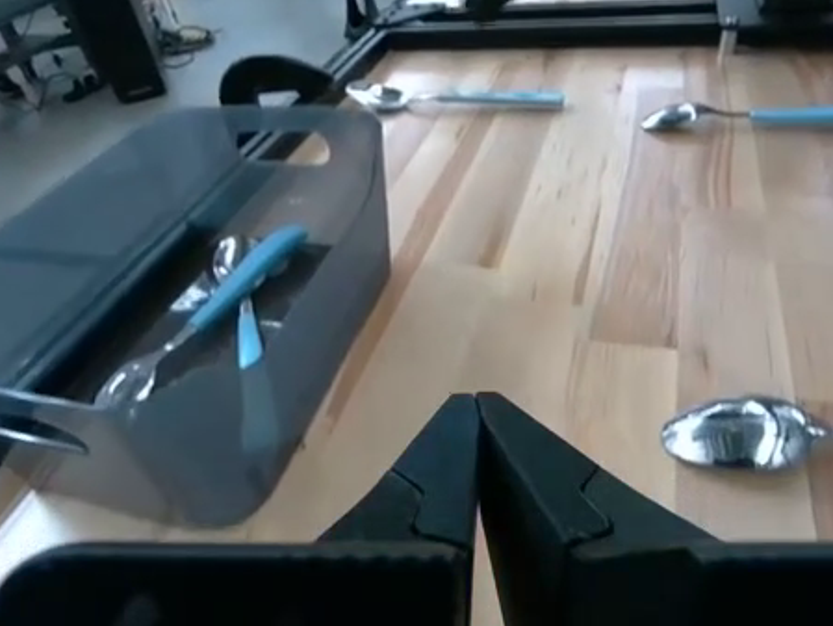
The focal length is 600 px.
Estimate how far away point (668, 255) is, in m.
0.31
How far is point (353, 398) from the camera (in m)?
0.27
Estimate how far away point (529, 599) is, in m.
0.07
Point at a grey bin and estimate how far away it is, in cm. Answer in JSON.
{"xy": [43, 305], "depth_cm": 28.2}
